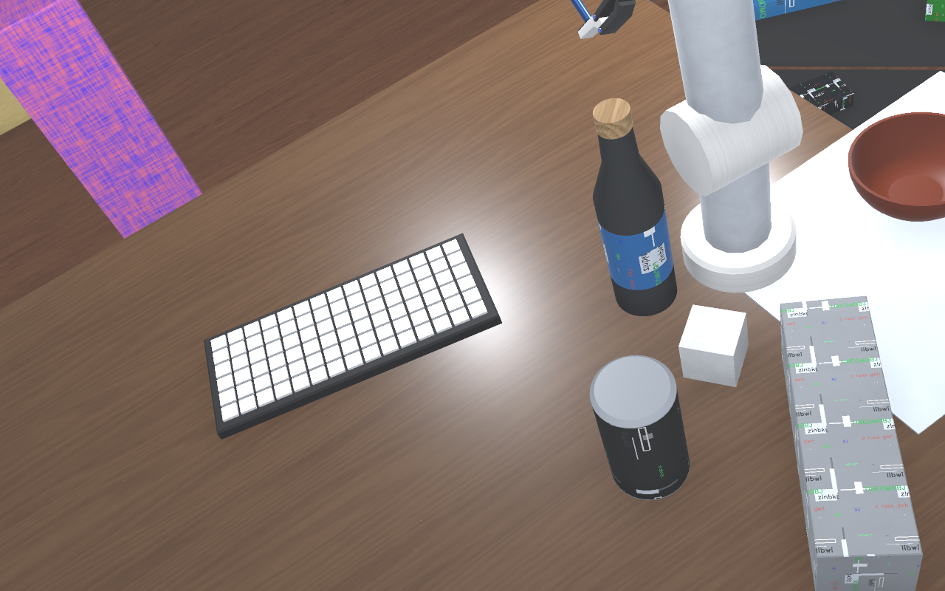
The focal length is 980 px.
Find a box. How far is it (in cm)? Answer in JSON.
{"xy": [847, 450], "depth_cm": 71.7}
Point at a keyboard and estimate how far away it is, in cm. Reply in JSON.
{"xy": [347, 335], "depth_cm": 99.2}
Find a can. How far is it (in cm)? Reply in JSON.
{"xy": [641, 426], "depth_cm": 72.2}
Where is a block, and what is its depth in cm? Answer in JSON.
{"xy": [714, 345], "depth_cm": 83.6}
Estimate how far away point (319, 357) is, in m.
0.983
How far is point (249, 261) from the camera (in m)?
1.127
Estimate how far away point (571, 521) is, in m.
0.818
